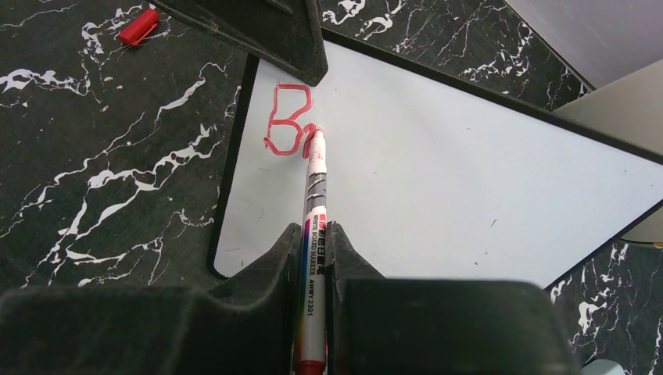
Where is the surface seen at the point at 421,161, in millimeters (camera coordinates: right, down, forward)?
(54, -18, 205)

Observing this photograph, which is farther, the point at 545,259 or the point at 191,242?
the point at 191,242

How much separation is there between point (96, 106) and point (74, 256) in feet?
0.424

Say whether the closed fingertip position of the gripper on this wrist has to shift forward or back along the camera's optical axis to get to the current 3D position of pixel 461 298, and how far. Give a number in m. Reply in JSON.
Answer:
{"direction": "back", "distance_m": 0.116}

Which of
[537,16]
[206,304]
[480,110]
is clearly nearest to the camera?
[206,304]

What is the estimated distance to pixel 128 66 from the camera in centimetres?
30.8

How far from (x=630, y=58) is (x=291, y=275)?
23.66 inches

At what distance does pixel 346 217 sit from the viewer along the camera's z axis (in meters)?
0.234

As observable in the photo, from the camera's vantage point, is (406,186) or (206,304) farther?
(406,186)

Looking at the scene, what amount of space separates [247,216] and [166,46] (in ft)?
0.675

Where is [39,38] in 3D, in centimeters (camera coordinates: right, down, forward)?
(-25.3, -13.2, 29.0)

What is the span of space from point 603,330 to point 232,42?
533 millimetres

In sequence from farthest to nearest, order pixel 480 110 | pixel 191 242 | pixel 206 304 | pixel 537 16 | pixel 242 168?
pixel 537 16
pixel 191 242
pixel 242 168
pixel 480 110
pixel 206 304

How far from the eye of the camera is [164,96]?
31.3 centimetres

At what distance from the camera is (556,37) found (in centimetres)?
48.9

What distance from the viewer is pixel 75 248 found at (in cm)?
27.1

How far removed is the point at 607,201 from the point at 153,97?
14.76 inches

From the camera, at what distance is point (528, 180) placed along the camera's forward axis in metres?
0.217

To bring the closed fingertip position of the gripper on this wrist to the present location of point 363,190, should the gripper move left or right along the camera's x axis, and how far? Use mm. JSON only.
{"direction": "right", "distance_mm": 28}

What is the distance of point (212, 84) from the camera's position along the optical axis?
0.328m

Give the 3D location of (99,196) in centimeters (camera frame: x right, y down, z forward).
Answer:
(-19.6, 0.4, 28.2)

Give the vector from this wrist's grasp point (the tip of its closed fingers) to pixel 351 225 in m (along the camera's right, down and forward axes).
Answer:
(0.021, 0.007, 0.090)

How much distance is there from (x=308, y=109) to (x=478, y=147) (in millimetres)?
102

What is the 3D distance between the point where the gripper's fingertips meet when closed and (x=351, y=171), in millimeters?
69

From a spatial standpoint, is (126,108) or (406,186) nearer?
(406,186)

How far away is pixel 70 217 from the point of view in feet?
0.898

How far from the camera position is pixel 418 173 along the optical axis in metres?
0.210
